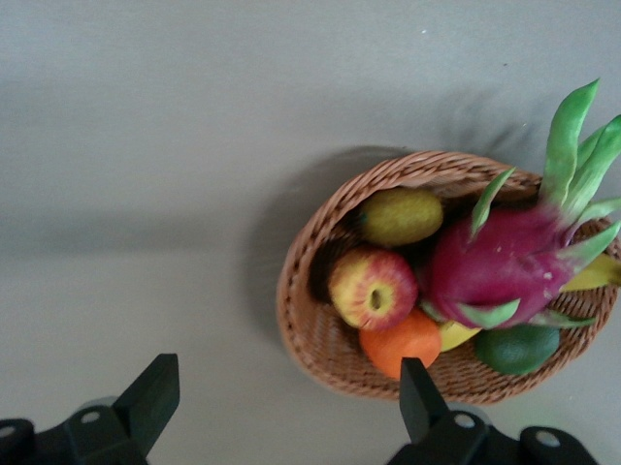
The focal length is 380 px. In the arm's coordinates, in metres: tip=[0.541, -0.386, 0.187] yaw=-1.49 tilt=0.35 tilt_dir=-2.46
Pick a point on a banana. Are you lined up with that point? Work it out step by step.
Banana: pixel (603, 271)
Spot straight below the gripper: (258, 230)
Error right in the picture ≈ 0.287 m
Error up in the picture ≈ -0.033 m
Picture right, in the arm's axes = (cos(yaw), sin(yaw)) = (cos(-1.49), sin(-1.49)) = (0.081, -0.997)
Picture up, in the arm's axes = (-sin(yaw), cos(yaw)) = (0.997, 0.081)
Move = error right × picture right + error up × picture up = 0.287 × (0.081, -0.997) + (-0.033) × (0.997, 0.081) = (-0.010, -0.289) m
Target = tip + move = (0.541, -0.386) + (-0.010, -0.289) = (0.531, -0.675) m
Length of the move = √((-0.010)² + (-0.289)²) = 0.289 m
Lined up (within 0.02 m)? 0.289 ≥ 0.02, so no
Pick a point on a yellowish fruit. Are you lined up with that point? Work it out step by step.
Yellowish fruit: pixel (400, 215)
Spot straight below the gripper: (258, 230)
Error right in the picture ≈ 0.105 m
Error up in the picture ≈ 0.028 m
Picture right, in the arm's axes = (cos(yaw), sin(yaw)) = (cos(-1.49), sin(-1.49)) = (0.081, -0.997)
Picture up, in the arm's axes = (-sin(yaw), cos(yaw)) = (0.997, 0.081)
Move = error right × picture right + error up × picture up = 0.105 × (0.081, -0.997) + 0.028 × (0.997, 0.081) = (0.036, -0.102) m
Target = tip + move = (0.541, -0.386) + (0.036, -0.102) = (0.577, -0.488) m
Length of the move = √(0.036² + (-0.102)²) = 0.108 m
Lined up (within 0.02 m)? 0.108 ≥ 0.02, so no
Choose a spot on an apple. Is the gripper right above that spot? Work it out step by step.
Apple: pixel (372, 281)
Spot straight below the gripper: (258, 230)
Error right in the picture ≈ 0.082 m
Error up in the picture ≈ -0.024 m
Picture right, in the arm's axes = (cos(yaw), sin(yaw)) = (cos(-1.49), sin(-1.49)) = (0.081, -0.997)
Picture up, in the arm's axes = (-sin(yaw), cos(yaw)) = (0.997, 0.081)
Move = error right × picture right + error up × picture up = 0.082 × (0.081, -0.997) + (-0.024) × (0.997, 0.081) = (-0.017, -0.084) m
Target = tip + move = (0.541, -0.386) + (-0.017, -0.084) = (0.524, -0.470) m
Length of the move = √((-0.017)² + (-0.084)²) = 0.086 m
Lined up (within 0.02 m)? 0.086 ≥ 0.02, so no
